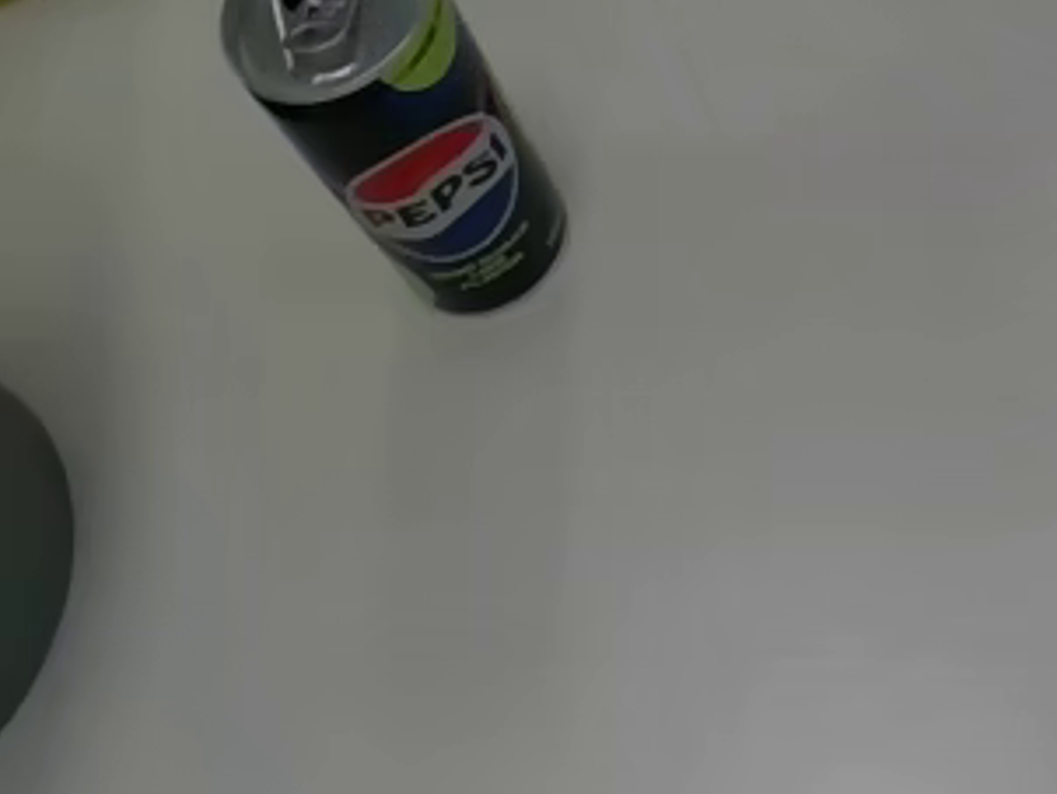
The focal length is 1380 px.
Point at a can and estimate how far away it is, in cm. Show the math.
Location: (355, 47)
Edge pixels: (313, 165), (483, 68)
Apparent size = √((483 - 313)² + (165 - 68)²) = 196 px
True size ≈ 4.7 cm
Depth = focal length · true size / apparent size = 1380 · 4.7 / 196 = 33.1 cm
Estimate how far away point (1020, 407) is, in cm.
36.0
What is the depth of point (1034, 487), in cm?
35.3
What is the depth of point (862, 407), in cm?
36.9
